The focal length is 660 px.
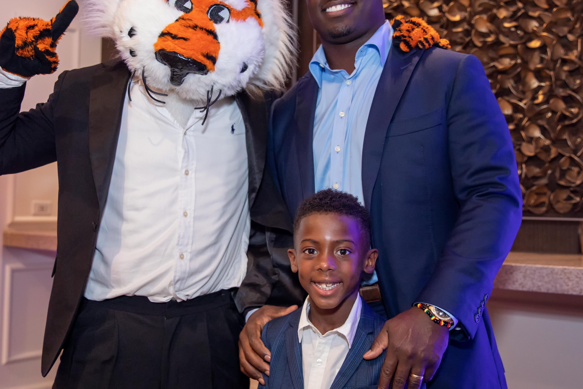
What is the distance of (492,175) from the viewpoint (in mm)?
1283

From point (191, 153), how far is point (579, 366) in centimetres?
170

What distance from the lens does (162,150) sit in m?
1.59

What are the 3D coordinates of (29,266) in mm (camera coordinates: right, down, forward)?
(-1497, 412, 3756)

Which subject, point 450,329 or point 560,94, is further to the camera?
point 560,94

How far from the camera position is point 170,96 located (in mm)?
1602

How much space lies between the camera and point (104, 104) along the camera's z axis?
158 cm

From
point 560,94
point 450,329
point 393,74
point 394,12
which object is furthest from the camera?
point 394,12

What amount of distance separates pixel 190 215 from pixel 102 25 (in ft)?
1.66

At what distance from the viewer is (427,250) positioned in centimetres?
135

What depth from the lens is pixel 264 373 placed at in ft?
4.57

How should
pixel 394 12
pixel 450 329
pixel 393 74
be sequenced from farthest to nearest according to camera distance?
pixel 394 12 → pixel 393 74 → pixel 450 329

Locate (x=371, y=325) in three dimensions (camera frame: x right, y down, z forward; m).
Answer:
(0.16, 0.26, 1.33)

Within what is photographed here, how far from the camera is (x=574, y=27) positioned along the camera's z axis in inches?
95.1

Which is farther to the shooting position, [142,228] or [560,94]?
[560,94]

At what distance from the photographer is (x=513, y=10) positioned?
8.36ft

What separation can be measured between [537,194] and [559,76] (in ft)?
1.45

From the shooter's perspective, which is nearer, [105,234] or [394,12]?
[105,234]

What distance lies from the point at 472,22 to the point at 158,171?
63.7 inches

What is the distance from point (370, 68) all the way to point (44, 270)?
9.57 feet

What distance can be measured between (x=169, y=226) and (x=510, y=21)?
168 cm

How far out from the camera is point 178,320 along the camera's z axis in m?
1.56

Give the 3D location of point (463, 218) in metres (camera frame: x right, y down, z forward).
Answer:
(0.33, 0.04, 1.27)
